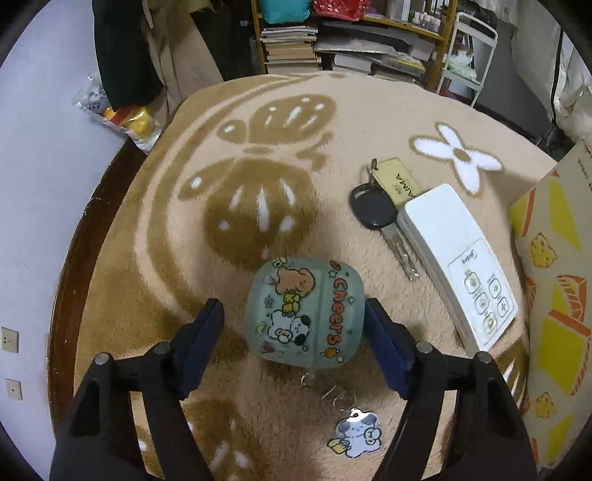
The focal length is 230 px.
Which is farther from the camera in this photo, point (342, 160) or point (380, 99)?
point (380, 99)

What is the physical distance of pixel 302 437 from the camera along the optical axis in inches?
3.60

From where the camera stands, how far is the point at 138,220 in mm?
171

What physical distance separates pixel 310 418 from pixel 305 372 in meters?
0.029

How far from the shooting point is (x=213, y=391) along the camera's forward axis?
4.28 inches

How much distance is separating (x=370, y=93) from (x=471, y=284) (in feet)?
0.741

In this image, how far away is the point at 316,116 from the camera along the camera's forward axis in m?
0.195

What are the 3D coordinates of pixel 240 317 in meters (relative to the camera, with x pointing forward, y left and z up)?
(0.128, 0.031, -0.045)

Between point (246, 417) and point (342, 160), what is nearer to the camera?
point (246, 417)

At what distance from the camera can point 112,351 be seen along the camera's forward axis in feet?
0.395

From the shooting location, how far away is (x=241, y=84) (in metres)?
0.255

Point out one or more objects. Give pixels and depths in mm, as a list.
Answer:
- white remote (455, 259): 109 mm
- tan tag (396, 181): 146 mm
- teal rounded case (303, 315): 92 mm

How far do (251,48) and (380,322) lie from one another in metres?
0.937

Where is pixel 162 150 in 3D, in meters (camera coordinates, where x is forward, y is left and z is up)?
(0.213, 0.147, 0.103)

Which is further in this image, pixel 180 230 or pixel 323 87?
pixel 323 87

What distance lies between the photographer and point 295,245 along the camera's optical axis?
141mm

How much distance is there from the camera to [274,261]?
0.107 m

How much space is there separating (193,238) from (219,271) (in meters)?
0.034
